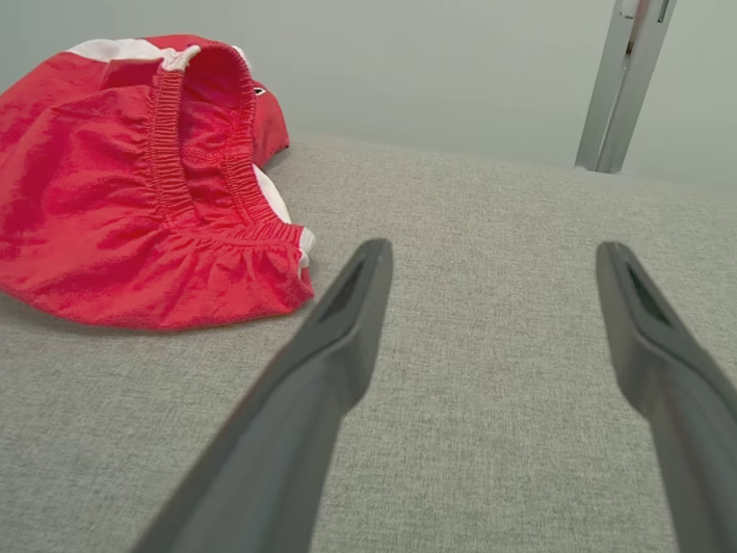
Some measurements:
Question: distance camera the surface at (633,482)
Give it in centimeters.
Answer: 19.9

Question: What's the depth of the garment at (104,182) in this frame? Give it in centimeters.
Answer: 32.1

Question: Depth reading at the surface at (49,508)? Give it in centimeters.
Answer: 21.3

